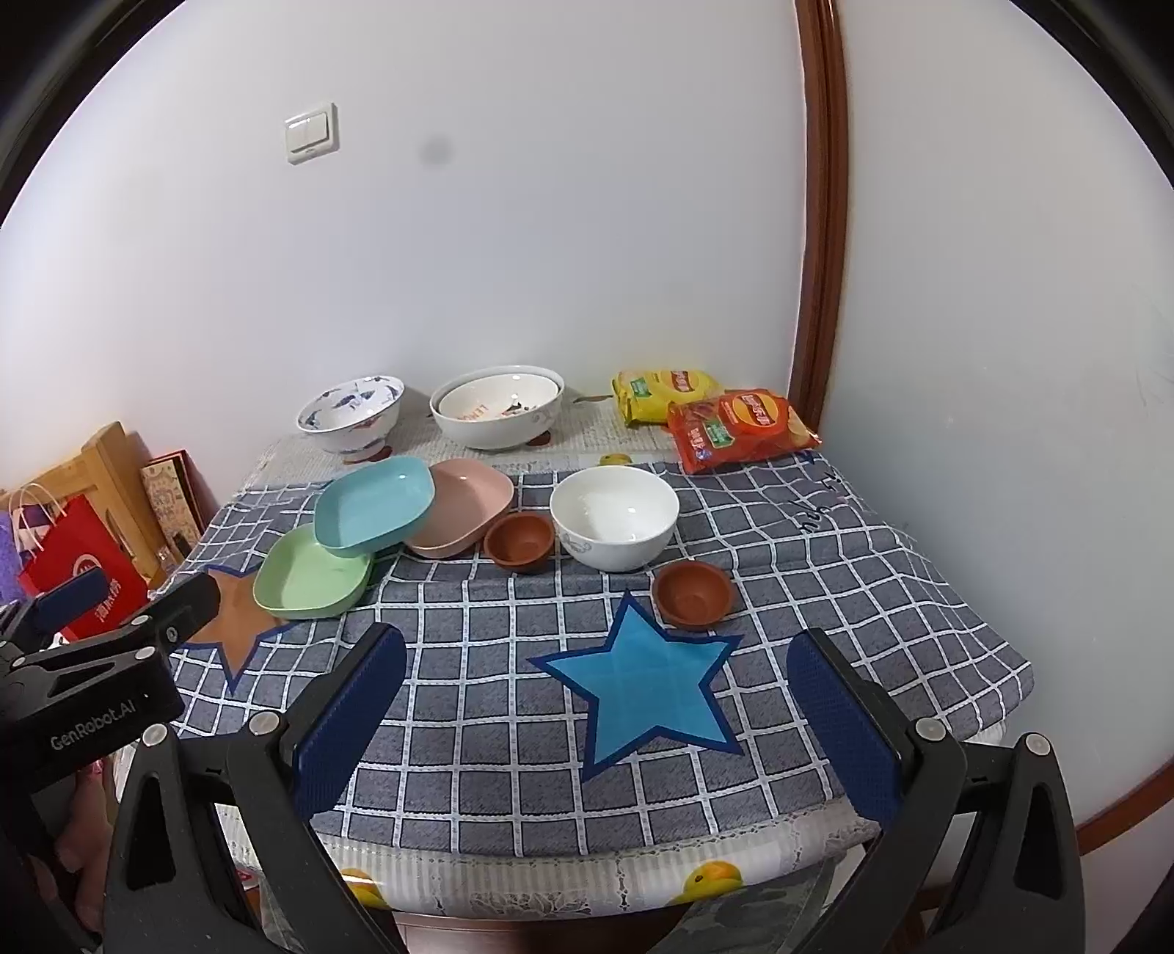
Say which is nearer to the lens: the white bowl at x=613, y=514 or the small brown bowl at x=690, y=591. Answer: The small brown bowl.
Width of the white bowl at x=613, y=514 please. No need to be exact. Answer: Around 12 centimetres.
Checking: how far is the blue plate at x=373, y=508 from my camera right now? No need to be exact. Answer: Around 47 centimetres.
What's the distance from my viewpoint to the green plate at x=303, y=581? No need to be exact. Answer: Around 42 centimetres.
